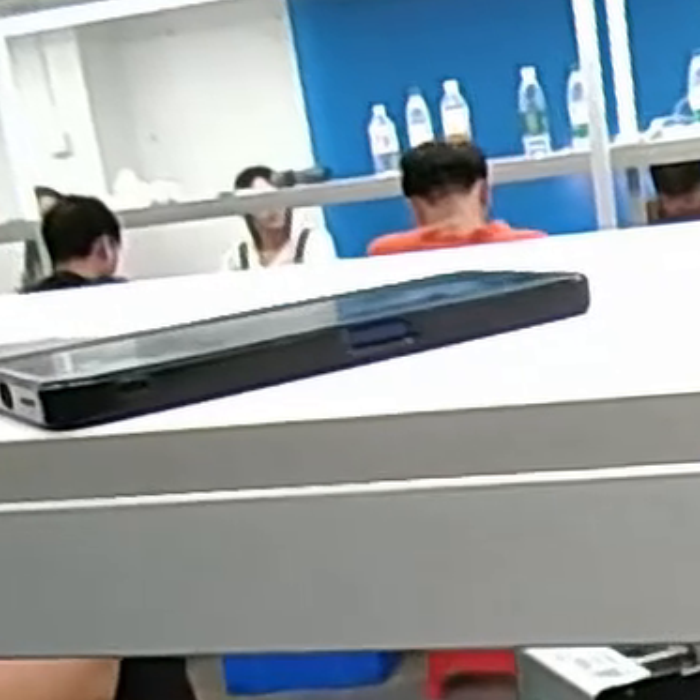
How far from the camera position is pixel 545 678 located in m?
0.808

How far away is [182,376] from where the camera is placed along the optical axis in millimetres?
350

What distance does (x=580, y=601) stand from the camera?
0.744 metres

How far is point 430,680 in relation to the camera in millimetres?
2672

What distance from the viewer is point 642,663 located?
0.803 m

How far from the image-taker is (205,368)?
35.3 cm

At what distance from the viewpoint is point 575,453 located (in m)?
0.284
